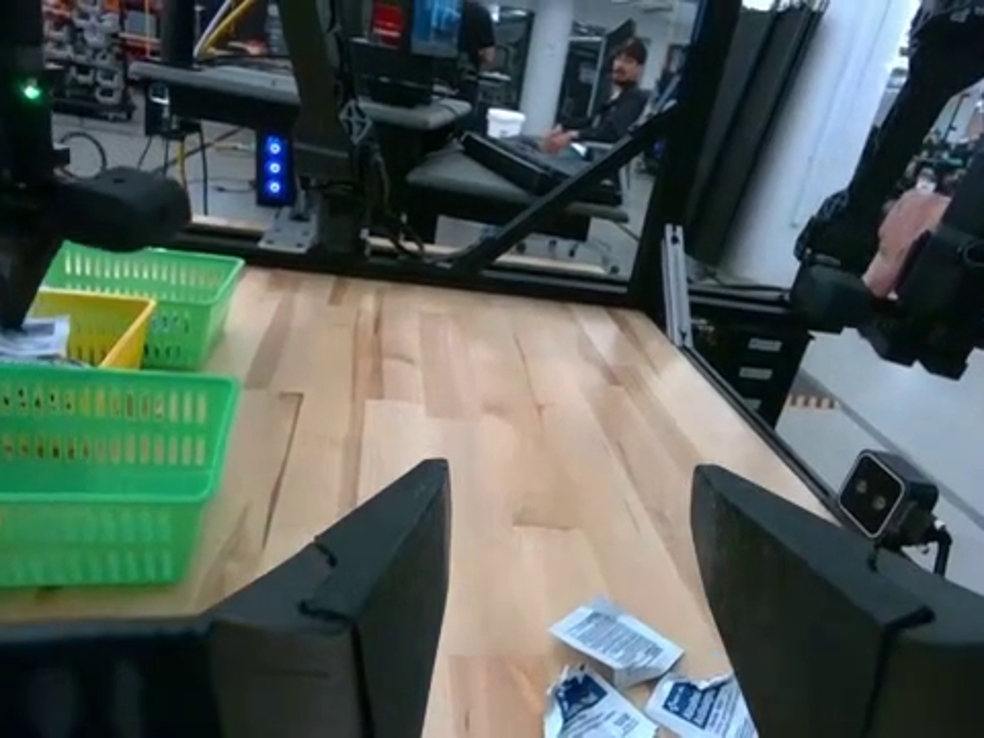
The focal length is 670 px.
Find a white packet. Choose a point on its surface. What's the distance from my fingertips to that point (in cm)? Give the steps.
Where the fingertips would meet: at (579, 491), depth ≈ 11.0 cm
White packet: at (601, 632), depth ≈ 31.5 cm
Ahead = object depth − fingertip depth = 31.5 − 11.0 = 20.5 cm
Right of the fingertips ≈ 3.0 cm
Down from the fingertips ≈ 10.3 cm
Straight-line distance = √(ahead² + right² + down²) = √(20.5² + 3.0² + 10.3²) = 23.1 cm
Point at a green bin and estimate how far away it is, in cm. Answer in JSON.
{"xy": [83, 449], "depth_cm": 35.3}
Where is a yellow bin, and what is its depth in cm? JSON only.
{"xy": [109, 316], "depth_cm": 43.6}
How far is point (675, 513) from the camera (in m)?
0.421
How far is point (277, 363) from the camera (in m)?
0.506
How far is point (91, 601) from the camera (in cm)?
28.0
